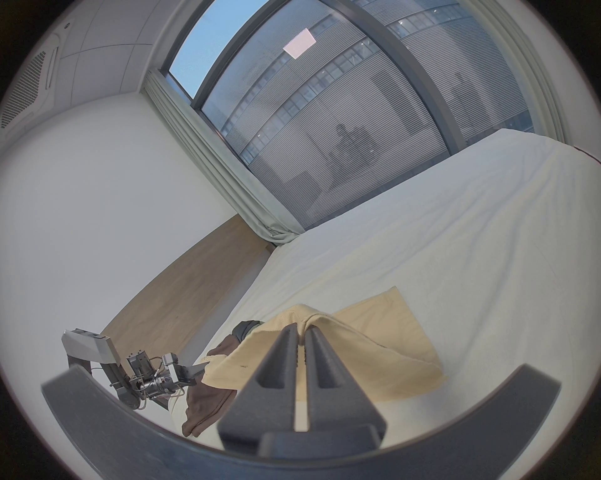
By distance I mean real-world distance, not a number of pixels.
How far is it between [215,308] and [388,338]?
1.006m

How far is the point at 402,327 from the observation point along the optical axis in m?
0.272

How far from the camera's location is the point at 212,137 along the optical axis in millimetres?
1086

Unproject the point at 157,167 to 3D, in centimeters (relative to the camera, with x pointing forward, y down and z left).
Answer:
(100.9, -60.8, 117.6)

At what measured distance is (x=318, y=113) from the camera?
0.922 meters

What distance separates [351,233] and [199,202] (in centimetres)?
117.9

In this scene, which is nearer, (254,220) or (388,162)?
(388,162)

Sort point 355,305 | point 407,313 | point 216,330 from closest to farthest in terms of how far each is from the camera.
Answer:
point 407,313
point 355,305
point 216,330

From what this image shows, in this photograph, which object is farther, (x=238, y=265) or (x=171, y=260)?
(x=238, y=265)

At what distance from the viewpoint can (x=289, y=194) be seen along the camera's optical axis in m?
1.321

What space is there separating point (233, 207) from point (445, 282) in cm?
142.1

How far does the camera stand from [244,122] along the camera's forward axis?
1.106 metres

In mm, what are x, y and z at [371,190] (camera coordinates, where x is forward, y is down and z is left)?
(1092, -365, -517)

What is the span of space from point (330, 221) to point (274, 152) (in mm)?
689

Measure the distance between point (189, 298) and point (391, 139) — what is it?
1.622m

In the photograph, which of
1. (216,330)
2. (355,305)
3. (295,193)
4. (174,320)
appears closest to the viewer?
(355,305)

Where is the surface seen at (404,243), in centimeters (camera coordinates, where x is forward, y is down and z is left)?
(45.7, 1.0, -33.1)

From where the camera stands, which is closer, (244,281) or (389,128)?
(389,128)

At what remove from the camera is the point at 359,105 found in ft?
2.667

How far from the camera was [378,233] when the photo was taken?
0.605 meters

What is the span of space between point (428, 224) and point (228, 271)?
1.170 metres

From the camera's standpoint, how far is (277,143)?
1.132 m

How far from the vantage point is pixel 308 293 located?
0.599 metres
